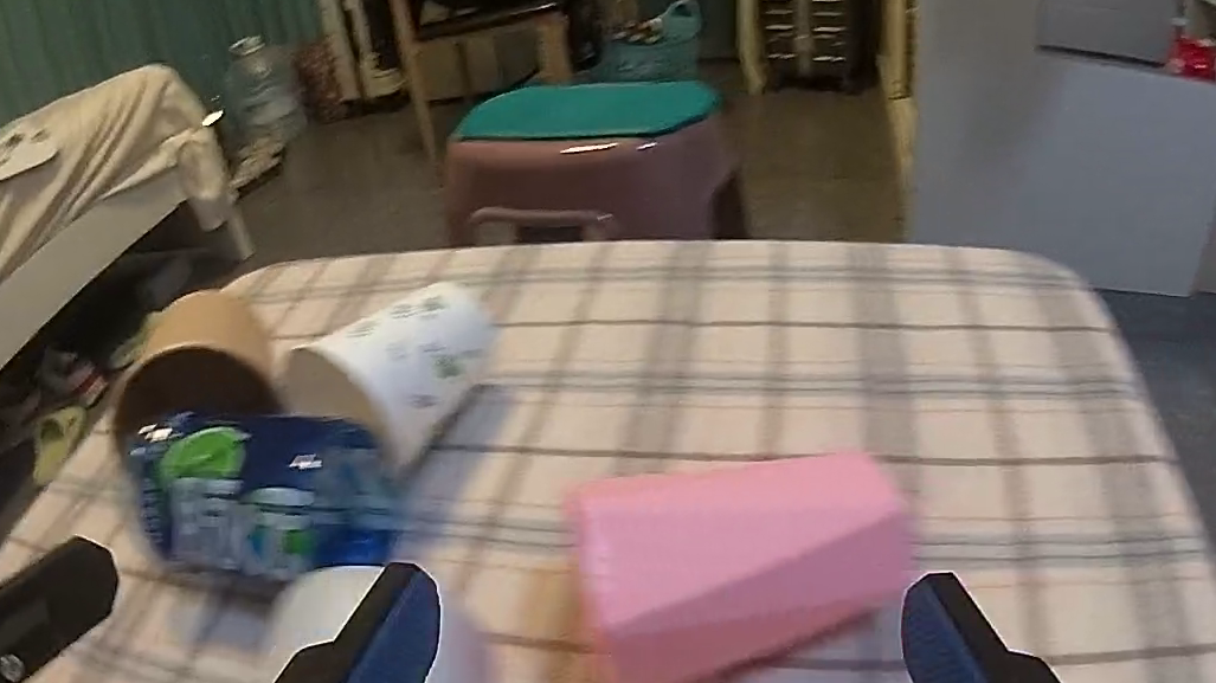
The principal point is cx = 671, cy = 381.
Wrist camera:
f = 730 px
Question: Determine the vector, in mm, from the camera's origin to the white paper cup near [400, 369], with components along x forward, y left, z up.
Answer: (276, 108, 5)

